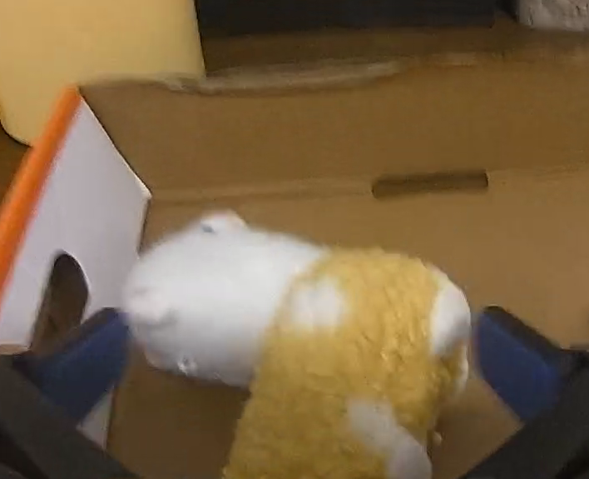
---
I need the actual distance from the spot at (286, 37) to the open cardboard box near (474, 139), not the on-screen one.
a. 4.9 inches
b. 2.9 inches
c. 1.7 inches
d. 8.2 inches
d.
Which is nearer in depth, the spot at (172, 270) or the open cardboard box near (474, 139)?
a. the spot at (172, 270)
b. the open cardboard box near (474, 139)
a.
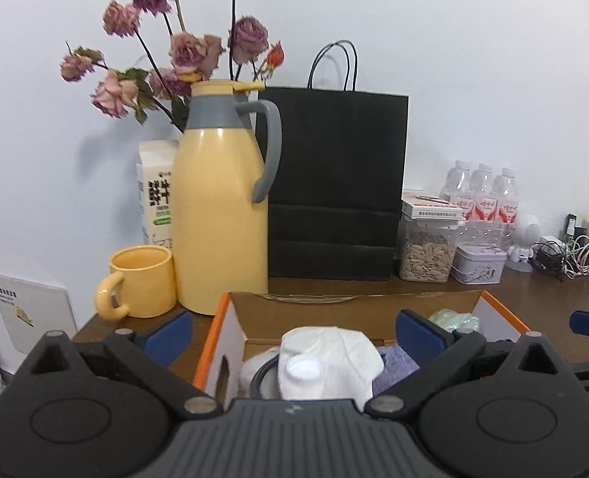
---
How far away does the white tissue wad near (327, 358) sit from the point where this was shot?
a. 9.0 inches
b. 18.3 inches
a.
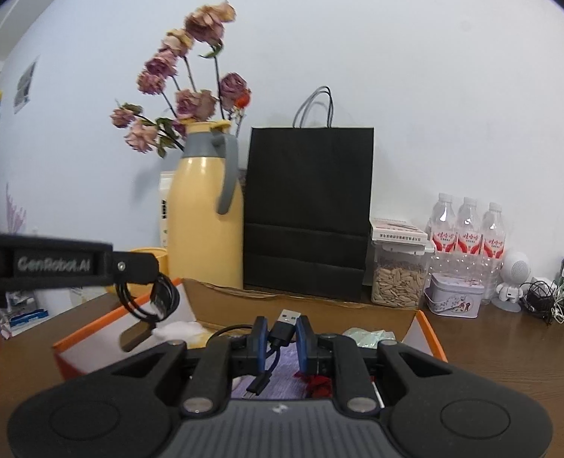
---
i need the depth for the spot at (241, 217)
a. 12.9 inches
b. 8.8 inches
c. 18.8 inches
c.
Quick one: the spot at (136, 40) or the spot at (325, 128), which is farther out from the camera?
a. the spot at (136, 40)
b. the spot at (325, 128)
a.
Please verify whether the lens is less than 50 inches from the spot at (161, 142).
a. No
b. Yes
b.
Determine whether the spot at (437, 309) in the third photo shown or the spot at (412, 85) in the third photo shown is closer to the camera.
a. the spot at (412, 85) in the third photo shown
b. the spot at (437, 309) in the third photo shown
b.
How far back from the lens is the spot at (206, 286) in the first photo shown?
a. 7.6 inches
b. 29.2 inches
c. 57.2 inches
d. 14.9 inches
a.
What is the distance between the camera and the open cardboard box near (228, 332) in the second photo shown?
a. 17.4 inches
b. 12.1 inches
b.
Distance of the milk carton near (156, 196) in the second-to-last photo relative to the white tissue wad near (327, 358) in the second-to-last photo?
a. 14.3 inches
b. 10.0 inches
a.
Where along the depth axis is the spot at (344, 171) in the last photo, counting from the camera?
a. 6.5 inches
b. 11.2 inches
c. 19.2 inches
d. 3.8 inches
c.
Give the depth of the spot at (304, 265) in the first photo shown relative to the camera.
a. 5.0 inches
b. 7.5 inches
b.
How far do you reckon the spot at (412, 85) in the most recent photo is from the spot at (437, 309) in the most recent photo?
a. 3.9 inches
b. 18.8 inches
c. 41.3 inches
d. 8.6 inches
b.
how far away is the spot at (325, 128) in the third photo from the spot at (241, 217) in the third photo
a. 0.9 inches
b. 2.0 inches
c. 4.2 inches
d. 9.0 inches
d.
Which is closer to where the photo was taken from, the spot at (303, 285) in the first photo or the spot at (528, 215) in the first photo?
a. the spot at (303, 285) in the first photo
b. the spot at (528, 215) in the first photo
a.
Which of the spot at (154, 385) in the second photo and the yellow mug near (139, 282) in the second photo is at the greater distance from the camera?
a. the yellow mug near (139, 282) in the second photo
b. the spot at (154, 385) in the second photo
a.
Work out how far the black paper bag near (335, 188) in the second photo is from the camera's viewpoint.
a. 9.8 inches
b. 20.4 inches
b.
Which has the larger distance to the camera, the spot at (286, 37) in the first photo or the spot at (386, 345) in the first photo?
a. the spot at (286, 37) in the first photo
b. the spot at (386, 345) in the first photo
a.
